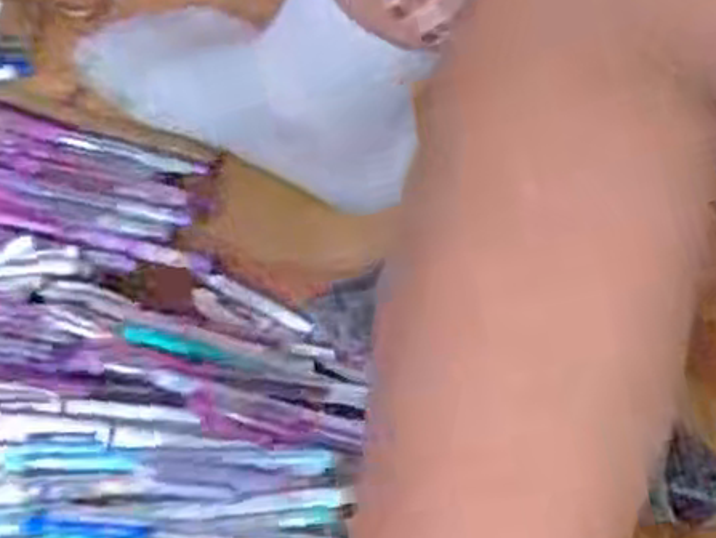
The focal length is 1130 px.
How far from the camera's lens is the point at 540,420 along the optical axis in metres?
0.280

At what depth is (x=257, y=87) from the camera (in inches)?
22.77

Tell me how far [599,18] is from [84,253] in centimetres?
36.5

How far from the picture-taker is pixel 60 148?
0.629 metres

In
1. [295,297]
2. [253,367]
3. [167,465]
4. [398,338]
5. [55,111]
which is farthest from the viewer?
[55,111]

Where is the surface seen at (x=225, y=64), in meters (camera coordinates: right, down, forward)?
(-0.069, -0.106, 0.584)

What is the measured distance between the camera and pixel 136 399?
1.638 ft

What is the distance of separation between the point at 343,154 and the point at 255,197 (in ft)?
0.254

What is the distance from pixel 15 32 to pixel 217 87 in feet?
0.552

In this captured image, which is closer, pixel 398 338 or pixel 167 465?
pixel 398 338

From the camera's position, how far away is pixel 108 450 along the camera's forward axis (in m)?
0.483

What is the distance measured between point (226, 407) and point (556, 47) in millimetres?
275

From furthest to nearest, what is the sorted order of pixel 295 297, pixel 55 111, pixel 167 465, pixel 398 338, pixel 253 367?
pixel 55 111 → pixel 295 297 → pixel 253 367 → pixel 167 465 → pixel 398 338

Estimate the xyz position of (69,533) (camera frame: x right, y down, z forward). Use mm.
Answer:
(-120, 110, 461)

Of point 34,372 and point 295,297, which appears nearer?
point 34,372

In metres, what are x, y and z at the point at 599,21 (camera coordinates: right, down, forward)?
(0.058, -0.059, 0.275)

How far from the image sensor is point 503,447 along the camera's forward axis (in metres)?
0.276

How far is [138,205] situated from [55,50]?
14.8cm

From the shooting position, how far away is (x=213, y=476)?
48.9 cm

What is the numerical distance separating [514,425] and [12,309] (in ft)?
1.078

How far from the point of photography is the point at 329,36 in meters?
0.530

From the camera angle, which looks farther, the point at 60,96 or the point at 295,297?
the point at 60,96

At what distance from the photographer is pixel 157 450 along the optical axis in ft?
1.607
